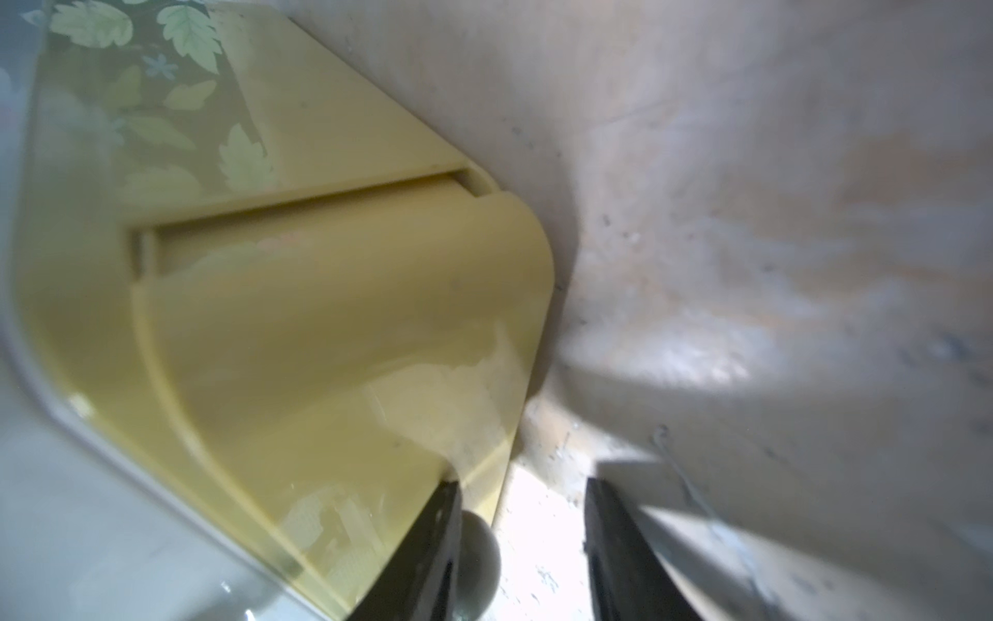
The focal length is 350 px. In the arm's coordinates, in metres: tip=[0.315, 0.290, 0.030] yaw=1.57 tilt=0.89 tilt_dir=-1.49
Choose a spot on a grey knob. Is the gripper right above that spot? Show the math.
Grey knob: at (478, 559)
Where the gripper would land: (564, 459)
Gap right in the picture ≈ -0.001 m
Gap up in the picture ≈ -0.016 m
Picture right, in the arm's axes = (cos(yaw), sin(yaw)) = (cos(1.57), sin(1.57)) = (0.001, 1.000)
Picture up, in the arm's axes = (-sin(yaw), cos(yaw)) = (-1.000, 0.001)
Move = gap right × picture right + gap up × picture up = -0.001 × (0.001, 1.000) + (-0.016) × (-1.000, 0.001) = (0.016, -0.001) m
New position = tip + move = (0.315, 0.290) + (0.016, -0.001) = (0.331, 0.289) m
Distance to move = √(0.016² + (-0.001)²) = 0.016 m
Lined up (within 0.02 m)? 0.016 < 0.02, so yes
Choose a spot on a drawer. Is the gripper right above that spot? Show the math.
Drawer: at (322, 323)
Where the gripper would land: (564, 459)
Gap right in the picture ≈ -0.006 m
Gap up in the picture ≈ 0.064 m
Picture right, in the arm's axes = (cos(yaw), sin(yaw)) = (cos(1.57), sin(1.57)) = (0.001, 1.000)
Picture up, in the arm's axes = (-sin(yaw), cos(yaw)) = (-1.000, 0.001)
Move = gap right × picture right + gap up × picture up = -0.006 × (0.001, 1.000) + 0.064 × (-1.000, 0.001) = (-0.064, -0.006) m
New position = tip + move = (0.315, 0.290) + (-0.064, -0.006) = (0.251, 0.284) m
Distance to move = √((-0.064)² + (-0.006)²) = 0.064 m
Lined up (within 0.02 m)? 0.064 ≥ 0.02, so no
